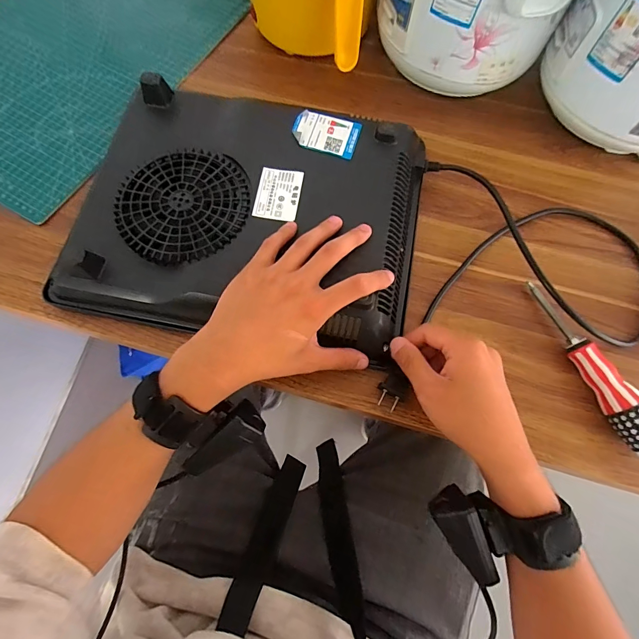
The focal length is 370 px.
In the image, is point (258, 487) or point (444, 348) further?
point (258, 487)

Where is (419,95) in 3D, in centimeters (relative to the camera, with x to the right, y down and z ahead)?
(13.0, -29.1, 47.6)

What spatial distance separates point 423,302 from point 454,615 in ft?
1.184

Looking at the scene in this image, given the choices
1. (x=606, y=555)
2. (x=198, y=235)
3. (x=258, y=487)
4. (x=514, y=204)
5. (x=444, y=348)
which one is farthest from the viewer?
(x=606, y=555)

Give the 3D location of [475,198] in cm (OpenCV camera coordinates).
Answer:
(17.8, -13.8, 41.8)

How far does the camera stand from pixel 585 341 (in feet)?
1.128

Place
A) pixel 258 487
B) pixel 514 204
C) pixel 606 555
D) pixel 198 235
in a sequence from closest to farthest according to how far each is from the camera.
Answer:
pixel 198 235
pixel 514 204
pixel 258 487
pixel 606 555

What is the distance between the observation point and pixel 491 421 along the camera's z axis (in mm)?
261

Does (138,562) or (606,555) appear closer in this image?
(138,562)

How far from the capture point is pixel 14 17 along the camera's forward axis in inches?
18.87

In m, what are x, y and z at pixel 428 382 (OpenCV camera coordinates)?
(0.086, 0.050, 0.289)

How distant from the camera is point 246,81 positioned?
461 mm

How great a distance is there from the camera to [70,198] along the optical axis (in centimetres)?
40.0

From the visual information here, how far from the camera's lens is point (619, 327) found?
37.3 cm

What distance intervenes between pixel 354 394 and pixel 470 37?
386mm

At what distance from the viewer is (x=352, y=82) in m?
0.478

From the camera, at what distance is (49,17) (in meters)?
0.468

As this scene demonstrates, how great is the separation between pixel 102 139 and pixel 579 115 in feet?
1.821

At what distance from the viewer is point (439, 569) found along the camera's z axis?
1.423 ft

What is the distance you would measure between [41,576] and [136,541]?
0.242 metres

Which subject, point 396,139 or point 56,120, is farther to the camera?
point 56,120

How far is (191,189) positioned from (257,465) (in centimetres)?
36.1

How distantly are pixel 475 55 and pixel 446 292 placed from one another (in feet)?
0.855
